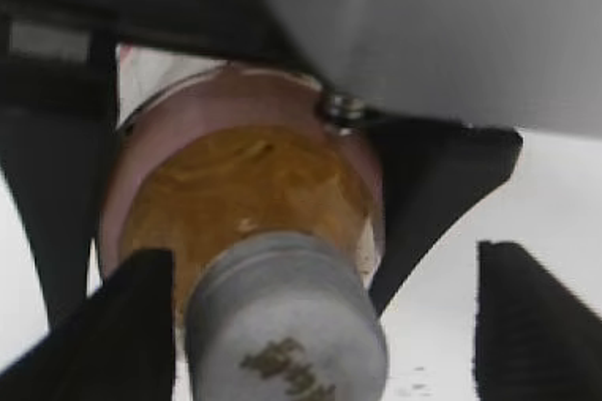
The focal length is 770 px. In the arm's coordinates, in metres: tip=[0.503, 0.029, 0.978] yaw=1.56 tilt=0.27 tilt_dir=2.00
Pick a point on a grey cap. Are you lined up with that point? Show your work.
Grey cap: pixel (289, 348)
Where the gripper would land: (331, 306)
Gap right in the image ≈ -0.010 m
Gap up in the image ≈ 0.002 m
Image right, in the arm's axes = (cos(yaw), sin(yaw)) = (cos(1.56), sin(1.56)) = (0.011, 1.000)
Image up, in the arm's axes = (-sin(yaw), cos(yaw)) = (-1.000, 0.011)
Move = gap right × image right + gap up × image up = -0.010 × (0.011, 1.000) + 0.002 × (-1.000, 0.011) = (-0.002, -0.010) m
Goal = tip + move = (0.503, 0.029) + (-0.002, -0.010) = (0.501, 0.019) m
Length of the move = √((-0.002)² + (-0.010)²) = 0.010 m
Lined up (within 0.02 m)? 0.010 < 0.02, so yes
